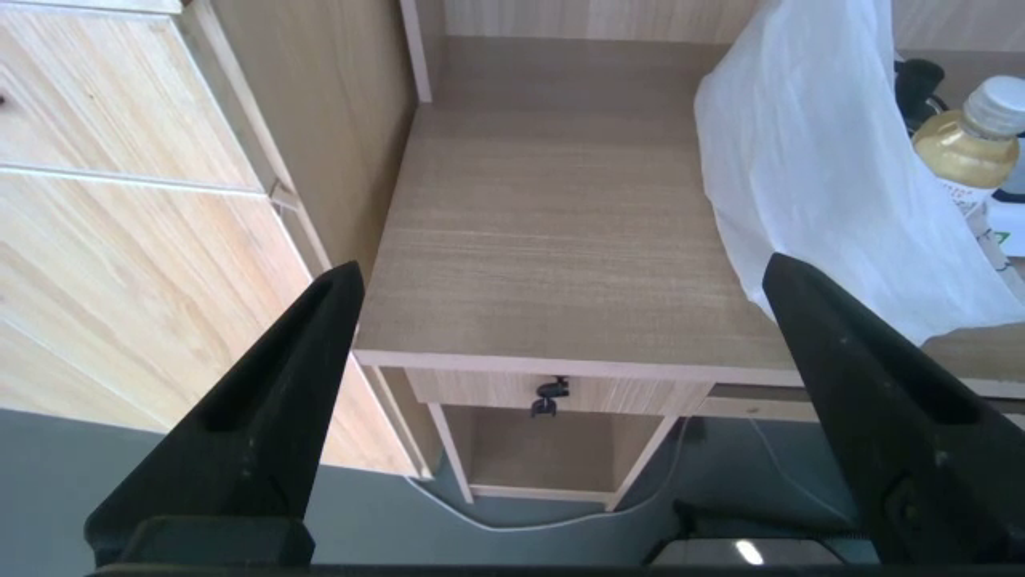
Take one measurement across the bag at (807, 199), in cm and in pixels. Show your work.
True span ~ 15.7 cm
Edge pixels: (721, 238), (914, 152)
Apparent span = sqrt((914 - 721)**2 + (238 - 152)**2) = 211 px
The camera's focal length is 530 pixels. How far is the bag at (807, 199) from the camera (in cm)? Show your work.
Distance = focal length * true span / apparent span = 530 * 15.7 / 211 = 39.4 cm
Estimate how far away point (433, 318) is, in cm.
43.5
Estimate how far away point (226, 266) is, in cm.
45.5
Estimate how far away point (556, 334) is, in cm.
42.7
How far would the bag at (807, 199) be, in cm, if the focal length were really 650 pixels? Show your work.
Distance = focal length * true span / apparent span = 650 * 15.7 / 211 = 48.4 cm
